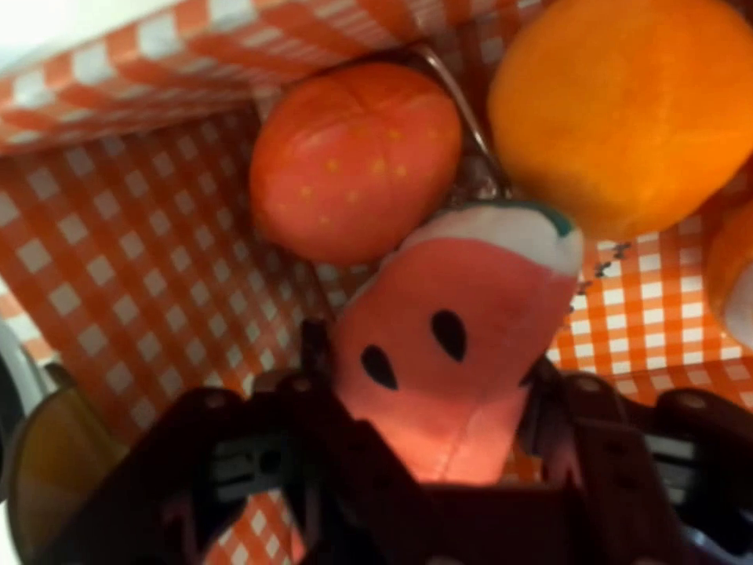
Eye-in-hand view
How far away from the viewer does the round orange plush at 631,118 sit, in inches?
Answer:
Roughly 4.6 inches.
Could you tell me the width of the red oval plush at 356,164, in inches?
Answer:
My estimate is 2.0 inches.
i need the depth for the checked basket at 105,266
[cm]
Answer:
Close to 12.3 centimeters.
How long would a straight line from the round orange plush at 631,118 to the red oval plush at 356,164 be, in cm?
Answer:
Roughly 5.5 centimeters.
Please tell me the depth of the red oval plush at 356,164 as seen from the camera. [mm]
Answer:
I'd say 123 millimeters.
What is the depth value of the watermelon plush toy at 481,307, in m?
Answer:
Roughly 0.123 meters.
